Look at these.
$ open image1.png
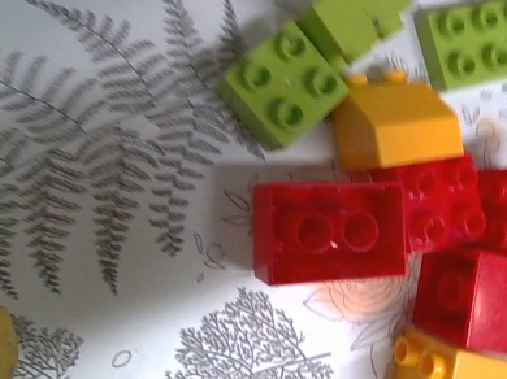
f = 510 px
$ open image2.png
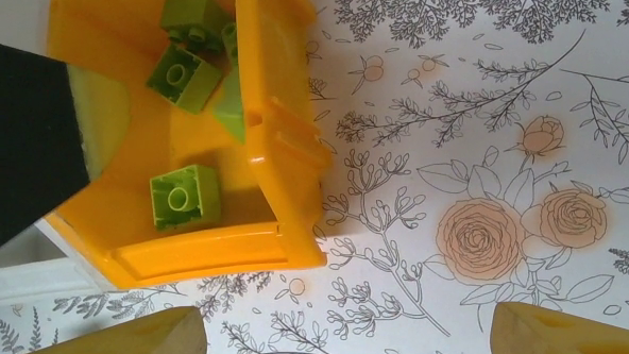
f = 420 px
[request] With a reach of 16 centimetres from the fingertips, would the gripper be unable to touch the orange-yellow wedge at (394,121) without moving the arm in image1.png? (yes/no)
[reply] no
